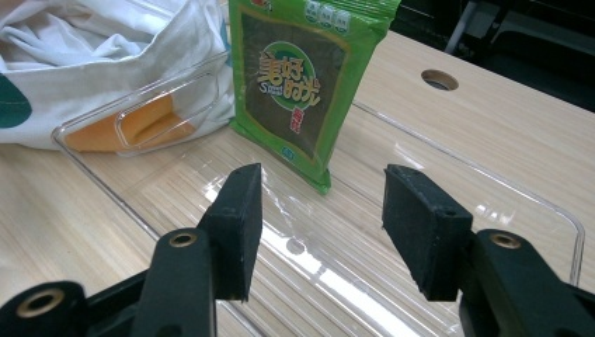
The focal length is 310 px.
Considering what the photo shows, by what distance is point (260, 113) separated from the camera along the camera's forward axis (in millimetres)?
254

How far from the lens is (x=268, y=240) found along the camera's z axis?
0.734 ft

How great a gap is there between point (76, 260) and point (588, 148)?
49.5 cm

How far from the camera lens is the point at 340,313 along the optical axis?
0.639ft

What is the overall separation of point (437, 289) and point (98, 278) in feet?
0.67

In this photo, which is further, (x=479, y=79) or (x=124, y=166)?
(x=479, y=79)

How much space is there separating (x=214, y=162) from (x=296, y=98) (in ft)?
0.32

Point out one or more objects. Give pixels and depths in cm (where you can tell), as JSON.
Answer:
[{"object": "clear tray", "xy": [491, 204]}, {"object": "green packet", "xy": [302, 77], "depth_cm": 20.6}]

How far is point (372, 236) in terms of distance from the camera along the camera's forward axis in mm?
234

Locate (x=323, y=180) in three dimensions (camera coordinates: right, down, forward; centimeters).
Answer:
(2.1, 1.0, 24.5)

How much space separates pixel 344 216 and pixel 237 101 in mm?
134

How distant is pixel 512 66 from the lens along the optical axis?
2.874 feet

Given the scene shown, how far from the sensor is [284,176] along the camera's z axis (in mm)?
265

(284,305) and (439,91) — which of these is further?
(439,91)

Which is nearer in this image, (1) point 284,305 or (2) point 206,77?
(1) point 284,305

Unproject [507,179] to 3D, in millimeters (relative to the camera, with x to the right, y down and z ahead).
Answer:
(202, 10, 291)

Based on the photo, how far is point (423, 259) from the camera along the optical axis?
0.253 feet

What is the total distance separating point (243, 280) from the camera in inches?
2.96
